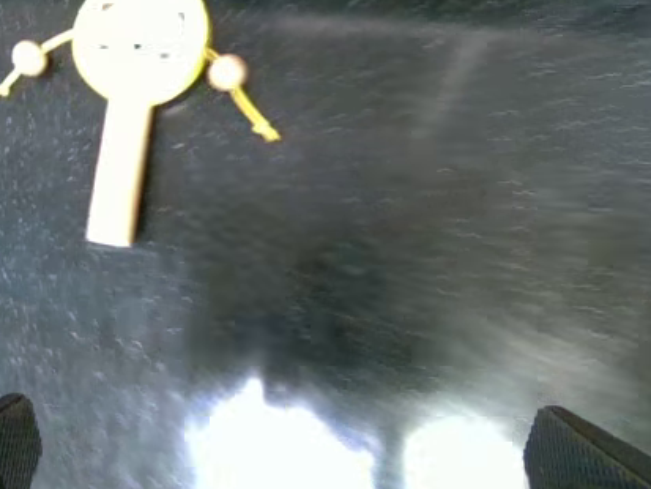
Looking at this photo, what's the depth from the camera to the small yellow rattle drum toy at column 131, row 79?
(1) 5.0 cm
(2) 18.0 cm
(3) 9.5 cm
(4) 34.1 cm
2
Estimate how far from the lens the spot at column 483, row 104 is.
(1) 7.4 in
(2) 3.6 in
1
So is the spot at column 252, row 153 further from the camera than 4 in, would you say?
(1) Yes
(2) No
1
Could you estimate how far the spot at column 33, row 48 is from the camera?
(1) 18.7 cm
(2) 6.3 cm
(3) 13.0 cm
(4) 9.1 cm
1
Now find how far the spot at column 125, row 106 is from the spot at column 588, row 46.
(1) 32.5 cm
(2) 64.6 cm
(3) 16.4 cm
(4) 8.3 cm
3
